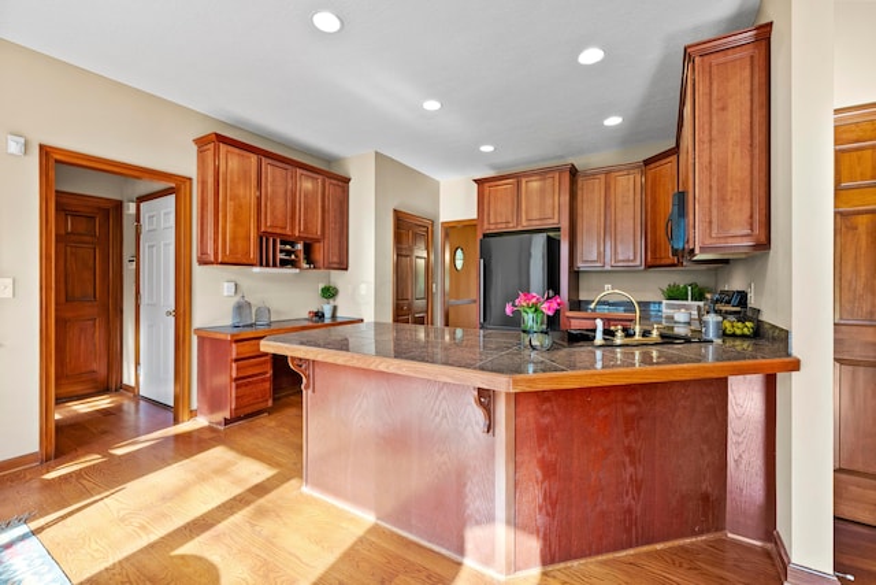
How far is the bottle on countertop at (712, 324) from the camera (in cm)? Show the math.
Edge pixels: (713, 310), (713, 341)
Real size ≈ 15.2 cm
Size in the image = 341 - 310 = 31 px
Focal length ≈ 390 px
Distance from the camera = focal length · real size / size in the image = 390 · 15.2 / 31 = 191.2 cm
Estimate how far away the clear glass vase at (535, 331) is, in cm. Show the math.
Edge pixels: (538, 311), (538, 350)
Real size ≈ 19.8 cm
Size in the image = 350 - 311 = 39 px
Distance from the camera = focal length · real size / size in the image = 390 · 19.8 / 39 = 198.0 cm
